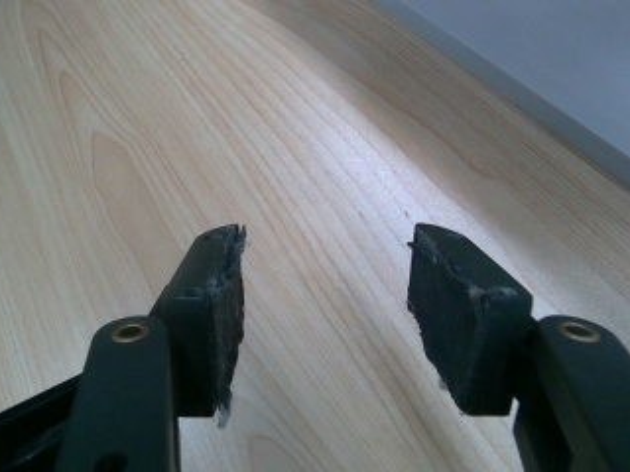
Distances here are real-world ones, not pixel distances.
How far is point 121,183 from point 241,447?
0.14 m

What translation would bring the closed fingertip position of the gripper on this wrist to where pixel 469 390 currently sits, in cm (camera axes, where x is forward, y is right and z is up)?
(-3.3, 2.6, -2.0)

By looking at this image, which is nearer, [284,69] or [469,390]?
[469,390]

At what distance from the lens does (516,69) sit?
0.565 ft

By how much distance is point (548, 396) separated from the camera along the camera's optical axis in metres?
0.07

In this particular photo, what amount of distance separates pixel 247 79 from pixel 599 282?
0.569 ft

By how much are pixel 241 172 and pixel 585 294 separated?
14.2 centimetres

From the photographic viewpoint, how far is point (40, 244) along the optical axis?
20.7 cm

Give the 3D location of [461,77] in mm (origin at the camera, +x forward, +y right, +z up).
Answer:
(187, 63, 68)

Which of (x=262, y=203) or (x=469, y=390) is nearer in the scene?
(x=469, y=390)

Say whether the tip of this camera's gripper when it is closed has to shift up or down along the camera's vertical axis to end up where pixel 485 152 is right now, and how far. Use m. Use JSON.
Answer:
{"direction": "up", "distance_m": 0.042}

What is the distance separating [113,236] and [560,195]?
19.0 centimetres

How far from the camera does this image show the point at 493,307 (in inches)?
2.90

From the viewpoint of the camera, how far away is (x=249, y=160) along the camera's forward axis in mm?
196

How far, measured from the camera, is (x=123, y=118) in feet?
0.73

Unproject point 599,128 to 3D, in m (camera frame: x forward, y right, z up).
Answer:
(0.156, 0.100, 0.038)

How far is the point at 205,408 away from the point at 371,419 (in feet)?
0.28

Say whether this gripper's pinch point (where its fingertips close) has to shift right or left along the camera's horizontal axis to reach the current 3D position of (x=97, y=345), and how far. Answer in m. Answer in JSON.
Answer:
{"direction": "left", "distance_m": 0.038}

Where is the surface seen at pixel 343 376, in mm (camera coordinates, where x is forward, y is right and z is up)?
(154, 10, -51)

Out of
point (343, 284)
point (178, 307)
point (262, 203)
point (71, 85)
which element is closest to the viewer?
point (178, 307)

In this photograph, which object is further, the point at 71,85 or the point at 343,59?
the point at 71,85

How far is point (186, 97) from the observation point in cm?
21.9

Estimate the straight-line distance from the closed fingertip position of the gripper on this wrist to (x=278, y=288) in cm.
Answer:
6.2

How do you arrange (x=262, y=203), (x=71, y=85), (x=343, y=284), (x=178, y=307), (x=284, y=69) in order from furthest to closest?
(x=71, y=85) → (x=284, y=69) → (x=262, y=203) → (x=343, y=284) → (x=178, y=307)

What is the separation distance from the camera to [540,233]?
0.16 meters

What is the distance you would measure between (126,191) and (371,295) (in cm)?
13.0

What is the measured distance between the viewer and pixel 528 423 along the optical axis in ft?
0.24
